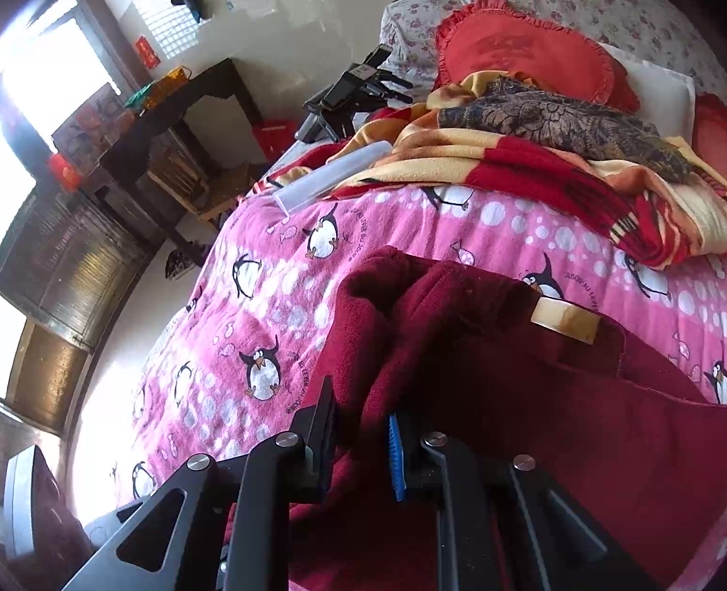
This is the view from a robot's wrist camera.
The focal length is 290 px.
<question>Determine whether the tan tag @ (567, 320) is located at a distance greater than 8 in from the camera. Write 1 for yes and 0 for no.</question>
<answer>0</answer>
<question>From the camera's point of view, is point (548, 435) or point (362, 206) farther away?</question>
<answer>point (362, 206)</answer>
<question>Which sits in front relative to the camera, point (508, 187) or point (496, 352)?</question>
<answer>point (496, 352)</answer>
<question>How far from point (496, 352) is the tan tag @ (567, 320)? Use inches. Leave out the unit.</question>
<answer>2.1</answer>
<question>how far away is point (546, 109) from the camera in this shot
Use inches. Leave out the unit.</question>
<answer>8.3</answer>
<question>Work out how far point (227, 366) is from the camera's viewpoint. Use inches. Leave out the unit.</question>
<answer>9.6</answer>
